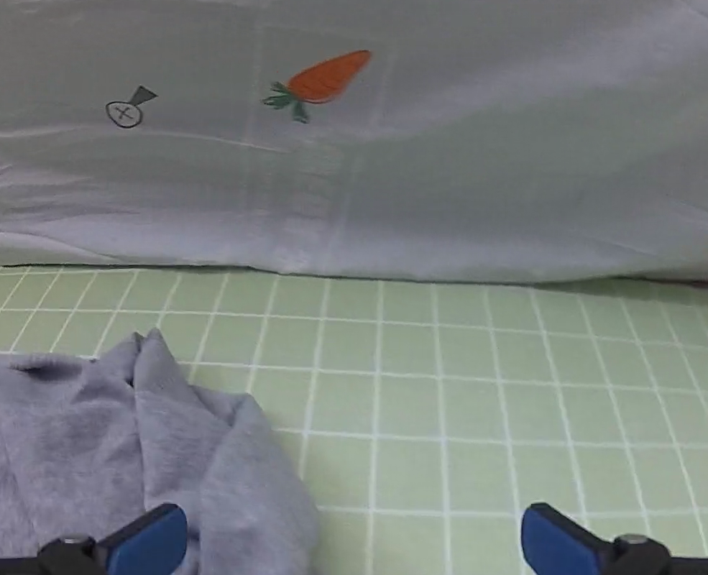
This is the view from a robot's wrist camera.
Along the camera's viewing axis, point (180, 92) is 0.31 metres out.
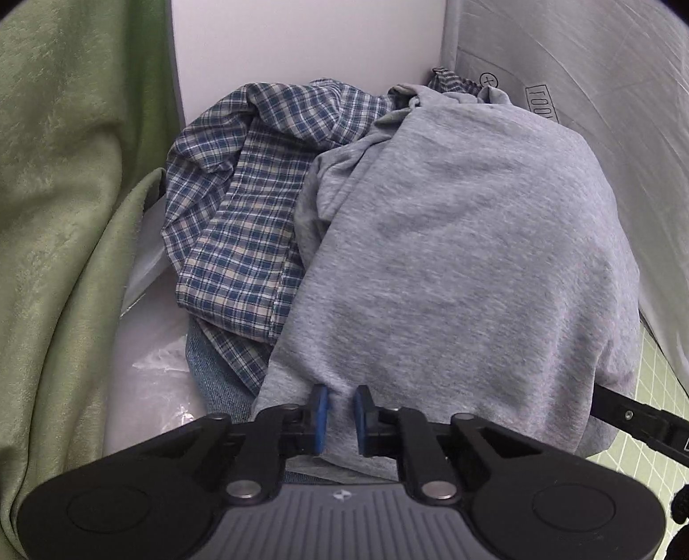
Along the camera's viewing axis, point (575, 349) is 0.13 metres out.
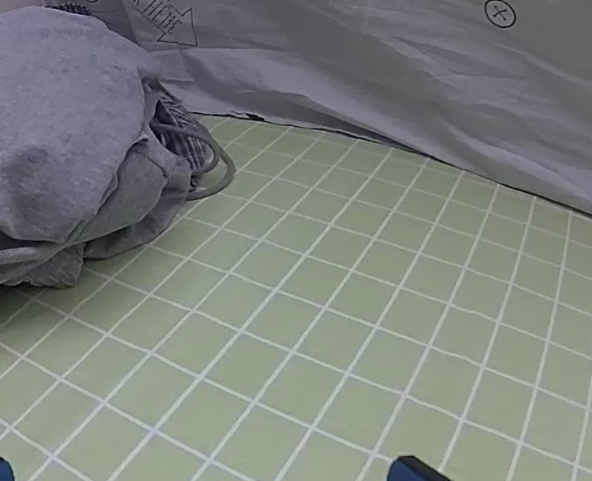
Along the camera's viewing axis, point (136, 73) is 0.42 metres out.
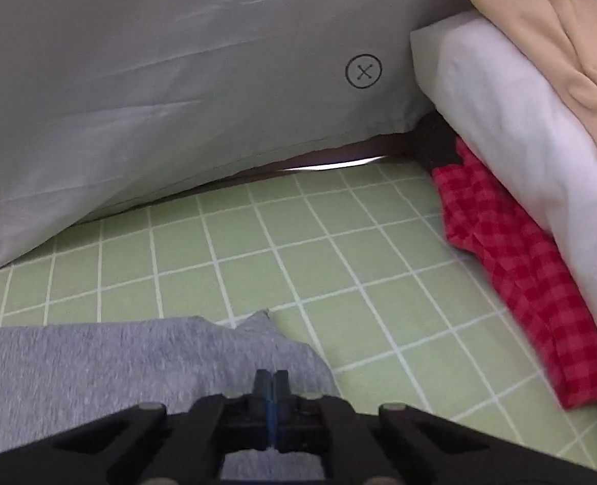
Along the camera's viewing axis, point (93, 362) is 0.17 metres out.
